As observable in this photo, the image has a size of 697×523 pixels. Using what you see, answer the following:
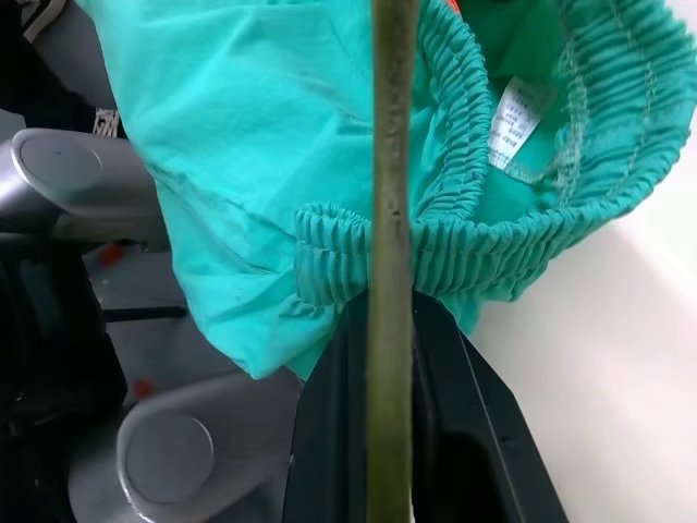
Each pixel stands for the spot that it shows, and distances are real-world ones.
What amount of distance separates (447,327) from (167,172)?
112 mm

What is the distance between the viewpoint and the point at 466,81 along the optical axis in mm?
113

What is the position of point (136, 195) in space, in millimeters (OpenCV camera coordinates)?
(-178, -59, 367)

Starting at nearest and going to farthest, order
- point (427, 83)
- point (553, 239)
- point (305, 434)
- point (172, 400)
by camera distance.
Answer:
1. point (305, 434)
2. point (553, 239)
3. point (427, 83)
4. point (172, 400)

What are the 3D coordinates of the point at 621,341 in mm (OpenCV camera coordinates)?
(110, 31, 170)

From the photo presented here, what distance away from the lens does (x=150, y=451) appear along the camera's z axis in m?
0.266

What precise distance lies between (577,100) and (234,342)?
11.3 cm

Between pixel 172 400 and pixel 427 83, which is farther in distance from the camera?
pixel 172 400

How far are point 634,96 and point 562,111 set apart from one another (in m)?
0.020

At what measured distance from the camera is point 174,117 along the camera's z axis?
0.139m

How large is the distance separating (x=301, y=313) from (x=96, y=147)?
0.338 meters

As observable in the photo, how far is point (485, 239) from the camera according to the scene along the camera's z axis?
84 millimetres

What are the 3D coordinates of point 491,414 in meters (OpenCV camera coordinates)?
(0.021, 0.022, 0.062)

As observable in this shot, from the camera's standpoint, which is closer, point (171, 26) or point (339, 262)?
point (339, 262)

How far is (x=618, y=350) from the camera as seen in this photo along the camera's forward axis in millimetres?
170

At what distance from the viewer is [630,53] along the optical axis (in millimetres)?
100

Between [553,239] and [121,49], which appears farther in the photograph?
[121,49]

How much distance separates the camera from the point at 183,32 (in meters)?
0.142

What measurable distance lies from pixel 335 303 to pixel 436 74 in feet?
0.230

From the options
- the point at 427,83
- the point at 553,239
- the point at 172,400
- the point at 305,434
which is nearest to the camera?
the point at 305,434

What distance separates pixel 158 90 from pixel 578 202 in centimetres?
13.4

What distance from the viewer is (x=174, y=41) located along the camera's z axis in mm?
143

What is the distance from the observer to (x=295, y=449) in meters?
0.060
